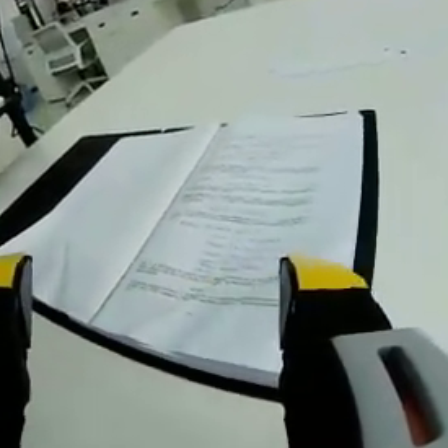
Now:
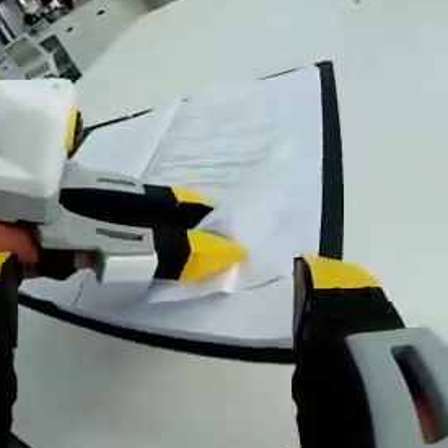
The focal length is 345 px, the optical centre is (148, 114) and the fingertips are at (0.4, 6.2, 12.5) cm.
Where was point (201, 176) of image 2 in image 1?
[237, 210]
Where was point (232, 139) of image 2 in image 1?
[271, 176]
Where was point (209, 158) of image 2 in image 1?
[246, 192]
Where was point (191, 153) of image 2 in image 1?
[228, 184]
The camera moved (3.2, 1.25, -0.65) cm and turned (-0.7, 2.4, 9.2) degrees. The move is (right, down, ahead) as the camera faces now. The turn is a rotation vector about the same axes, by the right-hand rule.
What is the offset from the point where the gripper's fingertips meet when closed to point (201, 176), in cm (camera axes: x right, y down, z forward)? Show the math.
In image 1: (237, 210)
Lens distortion: too large to triangulate
Depth ≈ 30.9 cm
Right of the camera ≈ 4.8 cm
Down from the camera ≈ 5.7 cm
Offset = (right, down, depth) - fingertips = (4.8, 5.7, 30.9) - (0.4, 6.2, 12.5) = (4.4, -0.5, 18.4) cm
Between the fingers? no
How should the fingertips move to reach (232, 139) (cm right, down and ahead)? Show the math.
In image 1: (271, 176)
Lens distortion: too large to triangulate
Depth ≈ 33.1 cm
Right of the camera ≈ 8.2 cm
Down from the camera ≈ 2.5 cm
Offset = (right, down, depth) - fingertips = (8.2, 2.5, 33.1) - (0.4, 6.2, 12.5) = (7.8, -3.7, 20.6) cm
Between the fingers? no
